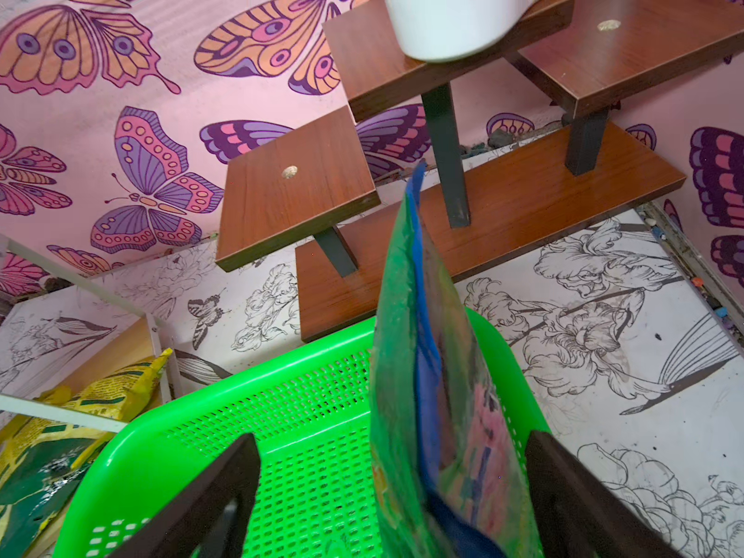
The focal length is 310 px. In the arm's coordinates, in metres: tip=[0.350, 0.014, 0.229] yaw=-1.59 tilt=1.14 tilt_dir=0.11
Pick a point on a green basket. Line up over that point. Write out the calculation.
Green basket: at (297, 400)
Where the gripper would land: (468, 505)
Gap right in the image ≈ -0.145 m
Gap up in the image ≈ 0.075 m
Image right, in the arm's axes = (cos(yaw), sin(yaw)) = (cos(-1.59), sin(-1.59)) = (-0.019, -1.000)
Image up, in the arm's axes = (-sin(yaw), cos(yaw)) = (1.000, -0.019)
Move = gap right * image right + gap up * image up = -0.145 * (-0.019, -1.000) + 0.075 * (1.000, -0.019) = (0.078, 0.144) m
Goal = tip + move = (0.350, 0.014) + (0.078, 0.144) = (0.428, 0.158) m
Distance to move = sqrt(0.078^2 + 0.144^2) = 0.164 m
Lined up to begin with (within 0.02 m)? 0.164 >= 0.02, so no
